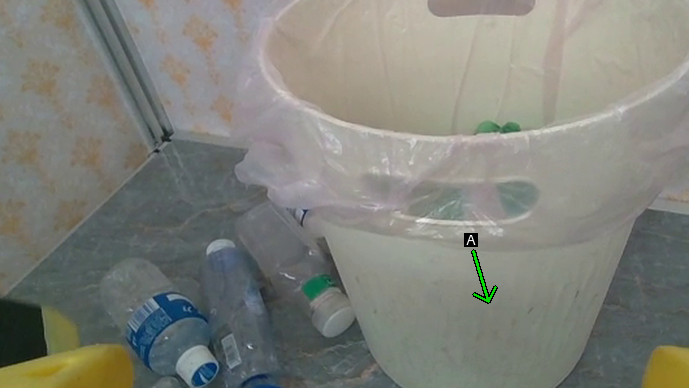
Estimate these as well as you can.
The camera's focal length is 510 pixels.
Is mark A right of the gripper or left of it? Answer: Right.
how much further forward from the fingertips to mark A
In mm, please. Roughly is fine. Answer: 173 mm.
